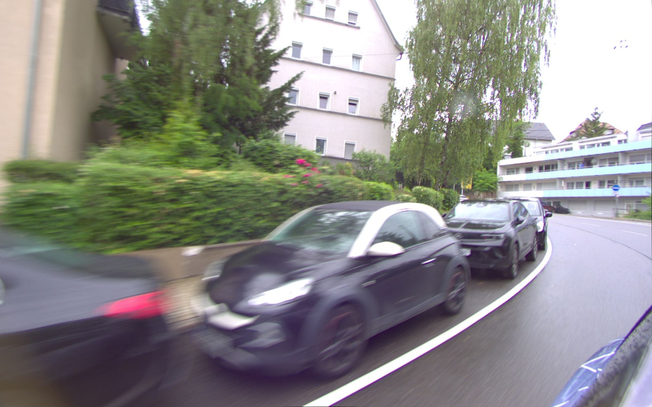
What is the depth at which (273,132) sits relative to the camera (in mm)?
17546

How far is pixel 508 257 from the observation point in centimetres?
628

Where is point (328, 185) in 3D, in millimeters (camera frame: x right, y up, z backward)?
(164, 317, -7682)

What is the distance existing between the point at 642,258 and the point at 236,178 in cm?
1046

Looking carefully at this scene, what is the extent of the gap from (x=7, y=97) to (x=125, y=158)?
438 cm

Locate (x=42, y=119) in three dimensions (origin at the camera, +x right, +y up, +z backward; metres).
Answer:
(-7.20, 1.98, -8.69)

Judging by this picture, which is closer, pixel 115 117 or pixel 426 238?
pixel 426 238

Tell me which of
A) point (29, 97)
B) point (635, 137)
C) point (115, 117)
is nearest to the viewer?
point (29, 97)

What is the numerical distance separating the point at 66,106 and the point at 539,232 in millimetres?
13487

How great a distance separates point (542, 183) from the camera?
53.9 meters

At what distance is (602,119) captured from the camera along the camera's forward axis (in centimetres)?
6479

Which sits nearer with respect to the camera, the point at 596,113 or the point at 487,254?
the point at 487,254

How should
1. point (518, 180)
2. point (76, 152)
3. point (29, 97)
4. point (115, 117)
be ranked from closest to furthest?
point (29, 97), point (76, 152), point (115, 117), point (518, 180)

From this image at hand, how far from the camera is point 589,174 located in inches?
1837

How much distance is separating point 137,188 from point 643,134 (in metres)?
59.9

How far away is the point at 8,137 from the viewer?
8412 mm

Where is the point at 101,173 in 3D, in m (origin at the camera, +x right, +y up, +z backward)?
(-3.25, 0.37, -4.97)

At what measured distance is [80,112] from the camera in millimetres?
11063

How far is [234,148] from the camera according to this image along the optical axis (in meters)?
12.9

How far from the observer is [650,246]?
1127 centimetres

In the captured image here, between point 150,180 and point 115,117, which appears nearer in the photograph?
point 150,180

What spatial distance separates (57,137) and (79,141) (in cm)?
214

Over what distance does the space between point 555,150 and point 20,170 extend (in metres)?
69.9
